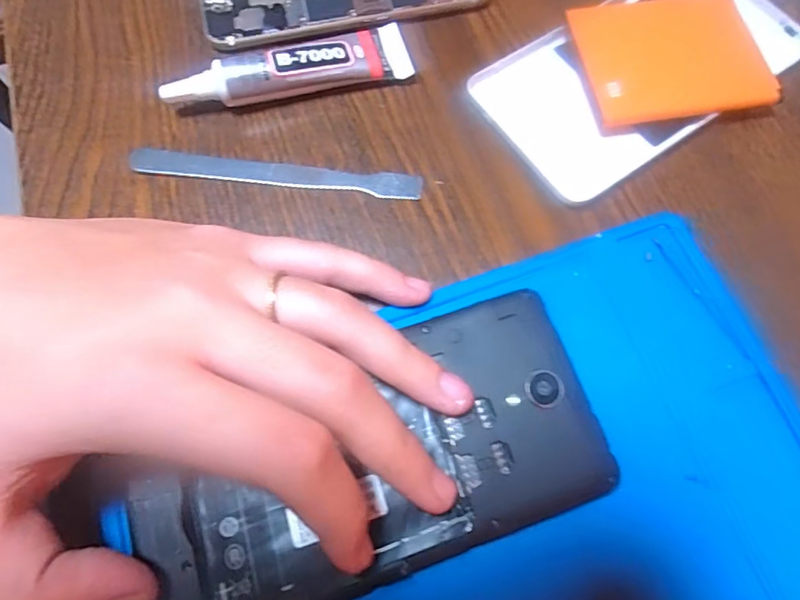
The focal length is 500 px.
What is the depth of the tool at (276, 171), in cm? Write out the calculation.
Opposite edges: (129, 159), (422, 189)
Real size parallel to the image plane ≈ 12.2 cm
Size in the image = sqrt((422 - 129)^2 + (189 - 159)^2) = 295 px
Distance = focal length * real size / size in the image = 500 * 12.2 / 295 = 20.7 cm
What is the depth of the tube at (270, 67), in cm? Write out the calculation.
Opposite edges: (160, 99), (408, 51)
Real size parallel to the image plane ≈ 11.0 cm
Size in the image = sqrt((408 - 160)^2 + (99 - 51)^2) = 253 px
Distance = focal length * real size / size in the image = 500 * 11.0 / 253 = 21.7 cm
